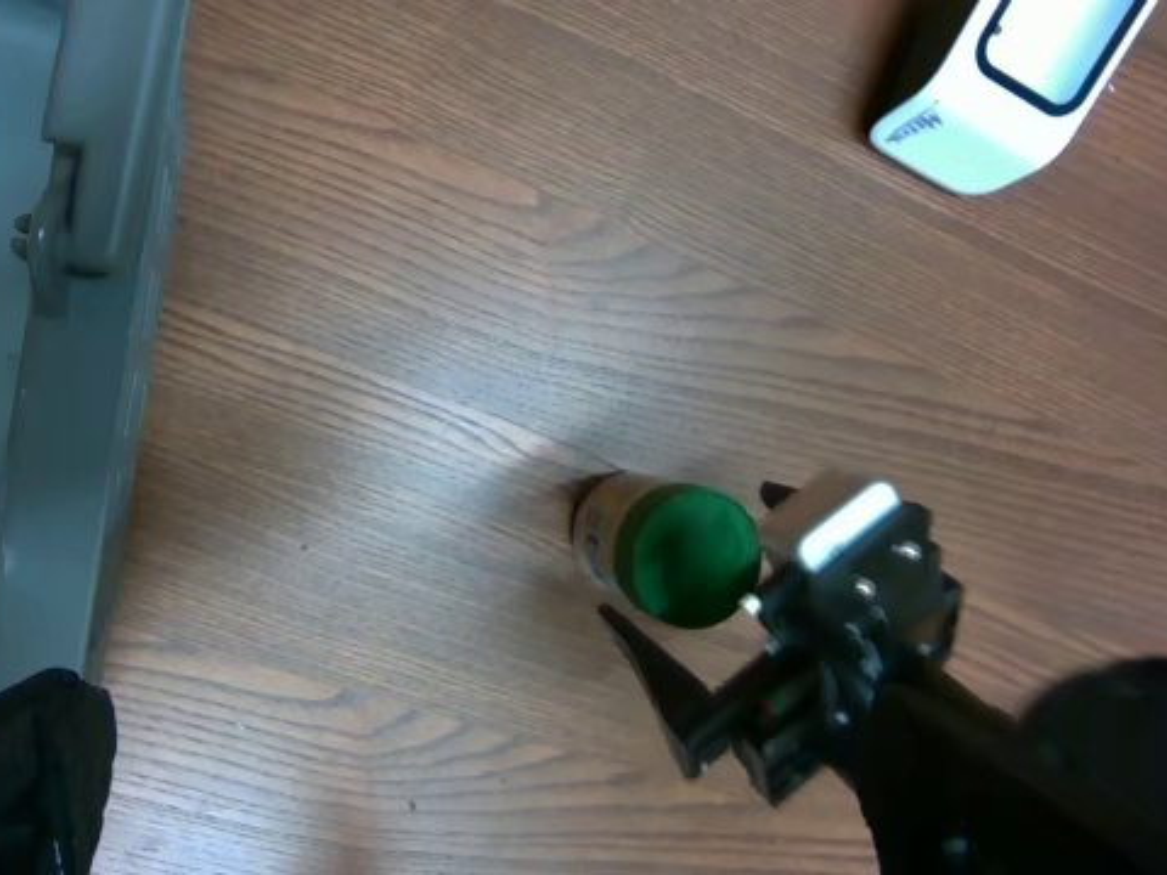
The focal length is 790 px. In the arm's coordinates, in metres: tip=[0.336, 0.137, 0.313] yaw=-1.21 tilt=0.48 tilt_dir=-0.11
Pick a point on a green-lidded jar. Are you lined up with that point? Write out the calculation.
Green-lidded jar: at (664, 538)
Where the gripper would land: (332, 487)
Offset right in the image ≈ 0.146 m
Offset up in the image ≈ -0.019 m
Image right, in the arm's axes = (cos(yaw), sin(yaw)) = (cos(-1.21), sin(-1.21)) = (0.353, -0.936)
Image up, in the arm's axes = (-sin(yaw), cos(yaw)) = (0.936, 0.353)
Move = offset right × image right + offset up × image up = 0.146 × (0.353, -0.936) + (-0.019) × (0.936, 0.353) = (0.034, -0.143) m
Target = tip + move = (0.336, 0.137) + (0.034, -0.143) = (0.370, -0.006) m
Distance to move = √(0.034² + (-0.143)²) = 0.147 m
Lined up (within 0.02 m)? 0.147 ≥ 0.02, so no
